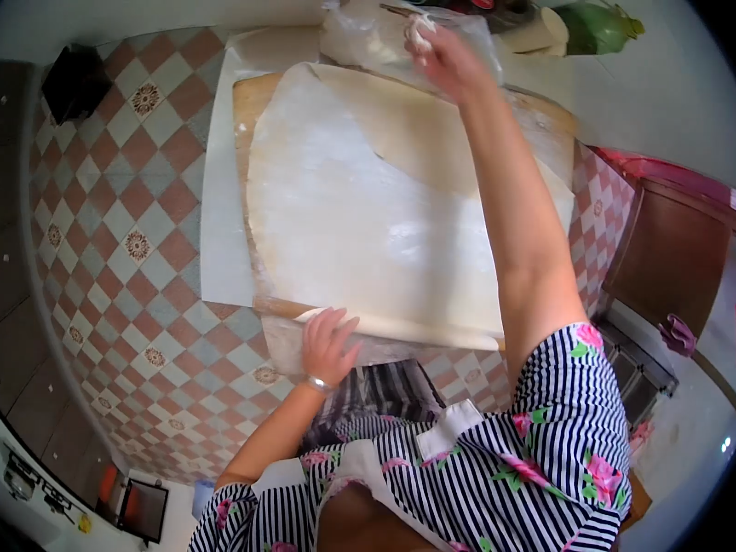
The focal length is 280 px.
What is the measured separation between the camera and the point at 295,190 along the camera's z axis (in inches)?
17.07

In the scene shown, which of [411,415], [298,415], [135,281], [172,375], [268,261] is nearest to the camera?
[298,415]

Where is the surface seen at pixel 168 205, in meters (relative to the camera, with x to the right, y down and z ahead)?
(-0.755, -0.262, 0.853)

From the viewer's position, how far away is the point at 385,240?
0.505m

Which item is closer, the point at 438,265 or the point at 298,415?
the point at 298,415

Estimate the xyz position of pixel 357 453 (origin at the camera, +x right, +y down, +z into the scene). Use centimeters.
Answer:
(-0.8, 21.2, 28.9)

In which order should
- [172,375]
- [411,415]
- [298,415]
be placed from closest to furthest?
1. [298,415]
2. [411,415]
3. [172,375]

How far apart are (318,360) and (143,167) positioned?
3.271ft

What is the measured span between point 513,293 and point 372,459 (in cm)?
24.3

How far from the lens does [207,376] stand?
1.206m

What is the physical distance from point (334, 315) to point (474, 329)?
0.335 meters

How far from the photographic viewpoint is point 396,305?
56.2 cm

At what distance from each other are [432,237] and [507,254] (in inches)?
9.37

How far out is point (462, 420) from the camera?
0.792 feet

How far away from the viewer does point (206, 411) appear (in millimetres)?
1297

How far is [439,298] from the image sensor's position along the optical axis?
22.61 inches

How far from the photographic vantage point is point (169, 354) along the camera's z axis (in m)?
1.109

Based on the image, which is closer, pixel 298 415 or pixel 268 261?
pixel 298 415

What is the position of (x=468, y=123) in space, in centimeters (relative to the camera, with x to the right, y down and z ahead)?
(12.6, -18.3, 29.2)

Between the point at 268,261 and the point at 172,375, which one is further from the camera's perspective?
the point at 172,375

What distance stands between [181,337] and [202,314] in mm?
208

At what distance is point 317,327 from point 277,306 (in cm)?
8.6

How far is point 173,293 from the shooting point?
0.983 m
